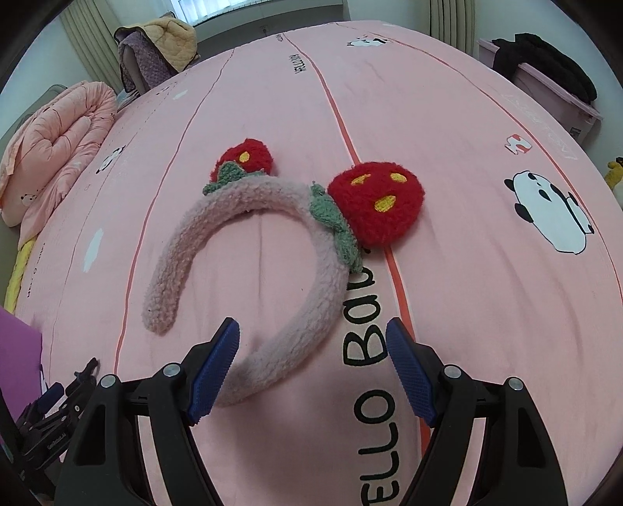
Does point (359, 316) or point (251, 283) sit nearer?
point (359, 316)

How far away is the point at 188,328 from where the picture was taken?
158 mm

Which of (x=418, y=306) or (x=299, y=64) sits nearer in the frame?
(x=418, y=306)

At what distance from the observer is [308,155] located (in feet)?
0.70

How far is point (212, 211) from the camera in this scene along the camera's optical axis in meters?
0.18

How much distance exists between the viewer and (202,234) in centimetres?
18.5

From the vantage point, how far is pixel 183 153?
28.8 centimetres

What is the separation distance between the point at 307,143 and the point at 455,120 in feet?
0.57

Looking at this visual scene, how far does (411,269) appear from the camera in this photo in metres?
0.14

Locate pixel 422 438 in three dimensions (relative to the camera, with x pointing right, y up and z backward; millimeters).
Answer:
(62, -98, -99)

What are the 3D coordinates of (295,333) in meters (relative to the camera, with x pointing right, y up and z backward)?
(-0.008, -0.033, -0.113)

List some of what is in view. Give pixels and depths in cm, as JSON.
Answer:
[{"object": "fuzzy pink headband", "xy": [329, 285], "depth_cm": 11.9}]

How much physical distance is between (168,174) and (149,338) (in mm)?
229

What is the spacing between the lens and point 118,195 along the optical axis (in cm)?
30.0

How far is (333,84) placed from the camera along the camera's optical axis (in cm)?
28.9

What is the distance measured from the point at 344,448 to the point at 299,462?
0.094 ft

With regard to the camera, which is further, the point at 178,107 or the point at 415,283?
the point at 178,107

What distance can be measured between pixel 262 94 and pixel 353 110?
19.2cm
